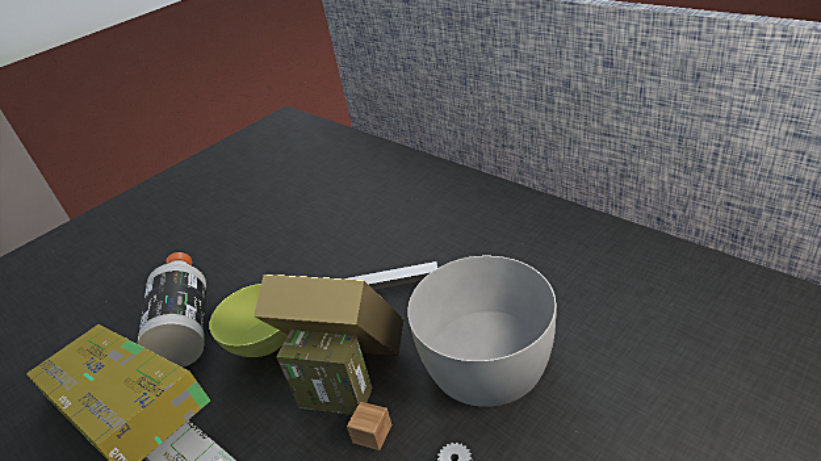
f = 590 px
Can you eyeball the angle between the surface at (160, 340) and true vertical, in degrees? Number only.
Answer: 0
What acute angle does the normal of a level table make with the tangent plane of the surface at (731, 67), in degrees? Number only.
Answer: 0
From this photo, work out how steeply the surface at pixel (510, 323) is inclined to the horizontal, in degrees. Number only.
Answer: 1
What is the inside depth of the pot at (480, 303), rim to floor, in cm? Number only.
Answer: 7.0
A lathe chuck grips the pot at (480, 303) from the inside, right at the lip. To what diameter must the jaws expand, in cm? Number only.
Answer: 13.2
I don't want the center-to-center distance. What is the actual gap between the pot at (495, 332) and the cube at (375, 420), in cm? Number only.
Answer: 5.1
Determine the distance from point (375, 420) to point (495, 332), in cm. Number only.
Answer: 15.7
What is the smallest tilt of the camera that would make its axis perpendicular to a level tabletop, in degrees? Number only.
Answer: 53
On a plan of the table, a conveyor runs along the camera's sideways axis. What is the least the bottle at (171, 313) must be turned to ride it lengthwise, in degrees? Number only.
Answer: 76
